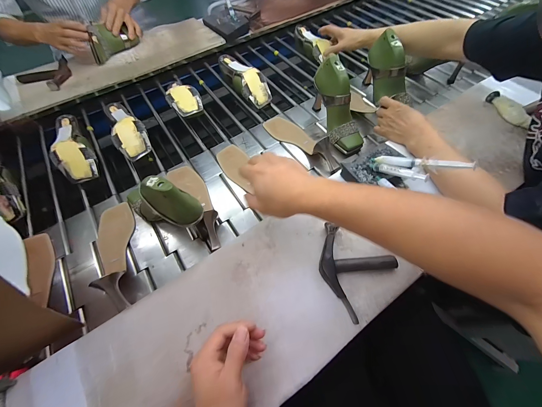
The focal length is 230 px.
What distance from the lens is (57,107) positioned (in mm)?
731

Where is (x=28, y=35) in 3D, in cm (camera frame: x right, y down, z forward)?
(-78.3, -54.4, 74.7)

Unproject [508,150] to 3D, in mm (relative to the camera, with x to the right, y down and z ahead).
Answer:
(562, -125, 547)

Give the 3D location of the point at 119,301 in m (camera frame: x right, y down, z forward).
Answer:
(-0.277, 0.179, 0.423)

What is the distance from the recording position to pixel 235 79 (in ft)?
2.417

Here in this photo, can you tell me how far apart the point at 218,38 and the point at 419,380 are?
3.650 ft

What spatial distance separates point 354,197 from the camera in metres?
0.275

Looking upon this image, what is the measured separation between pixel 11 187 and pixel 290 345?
0.716m

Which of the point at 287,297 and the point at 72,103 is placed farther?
the point at 72,103

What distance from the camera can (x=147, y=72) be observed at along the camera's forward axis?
0.814 meters

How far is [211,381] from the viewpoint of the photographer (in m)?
0.279

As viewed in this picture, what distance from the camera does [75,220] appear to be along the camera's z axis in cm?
54.6

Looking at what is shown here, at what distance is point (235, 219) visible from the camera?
0.532 m

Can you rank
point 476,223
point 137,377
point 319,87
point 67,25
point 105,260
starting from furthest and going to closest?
point 67,25
point 319,87
point 105,260
point 137,377
point 476,223

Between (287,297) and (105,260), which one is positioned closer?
(287,297)

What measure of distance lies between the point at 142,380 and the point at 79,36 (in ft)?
3.099

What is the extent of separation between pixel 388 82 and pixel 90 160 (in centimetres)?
83.4

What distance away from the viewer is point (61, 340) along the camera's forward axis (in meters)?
0.425

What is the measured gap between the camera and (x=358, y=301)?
387 mm

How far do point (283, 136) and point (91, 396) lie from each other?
643mm

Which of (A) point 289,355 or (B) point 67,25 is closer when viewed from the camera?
(A) point 289,355

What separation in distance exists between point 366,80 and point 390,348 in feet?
2.509

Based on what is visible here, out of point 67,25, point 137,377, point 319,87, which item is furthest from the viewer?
point 67,25
